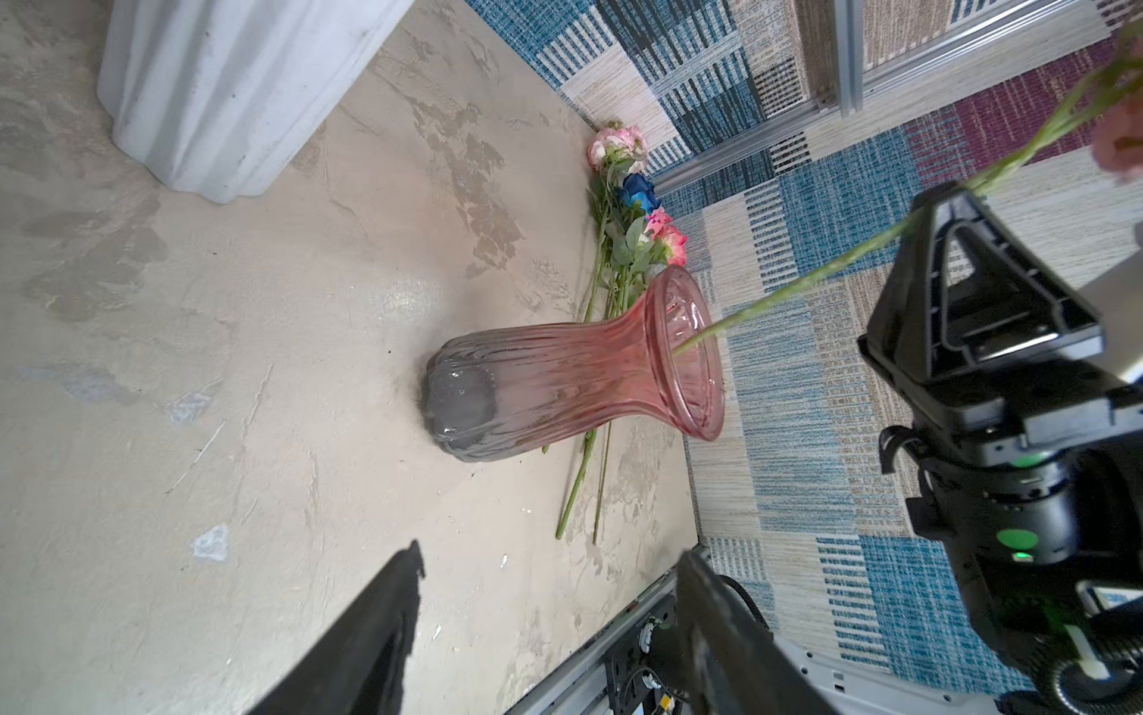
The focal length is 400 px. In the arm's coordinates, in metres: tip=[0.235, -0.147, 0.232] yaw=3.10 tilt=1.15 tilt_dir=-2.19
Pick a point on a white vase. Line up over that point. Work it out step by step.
White vase: at (224, 78)
Spot straight below the gripper: (231, 550)
Offset right in the image ≈ -0.078 m
Offset up in the image ≈ 0.173 m
Image right, in the arm's axes = (cos(yaw), sin(yaw)) = (cos(3.10), sin(3.10)) = (-0.999, 0.042)
Image up, in the arm's axes = (-sin(yaw), cos(yaw)) = (-0.042, -0.999)
Move = offset right × image right + offset up × image up = -0.078 × (-0.999, 0.042) + 0.173 × (-0.042, -0.999) = (0.071, -0.176) m
Goal = tip + move = (0.235, -0.147) + (0.071, -0.176) = (0.306, -0.323) m
Distance to move = √(0.071² + (-0.176)²) = 0.190 m
Lined up already (within 0.02 m)? 0.190 ≥ 0.02, so no
